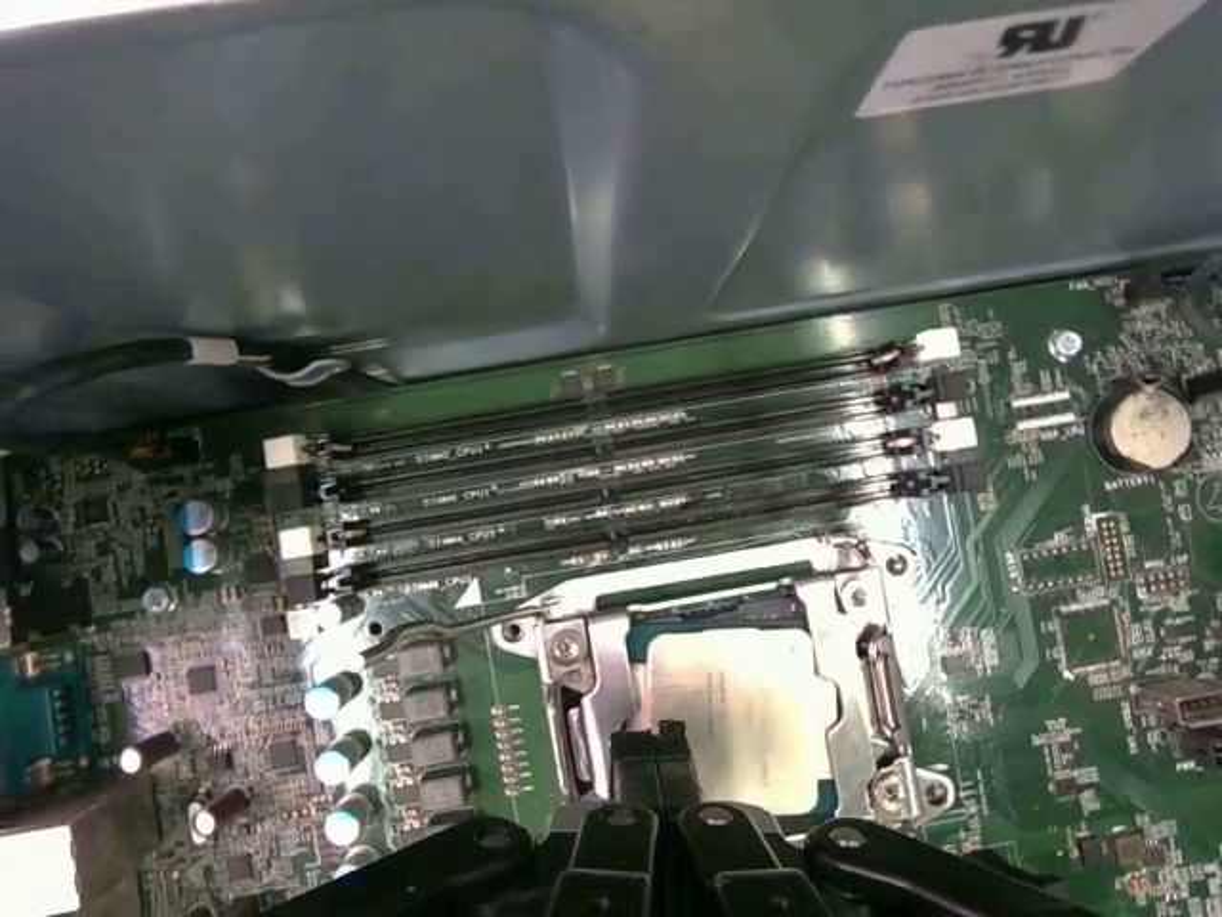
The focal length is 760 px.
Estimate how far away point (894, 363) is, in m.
0.179
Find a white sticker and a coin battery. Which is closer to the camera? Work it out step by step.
White sticker: at (1012, 48), depth ≈ 7.5 cm
Coin battery: at (1142, 425), depth ≈ 18.1 cm
Comparison: 7.5 < 18.1
Answer: white sticker
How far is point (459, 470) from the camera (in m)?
0.181
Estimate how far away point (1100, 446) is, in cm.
18.5
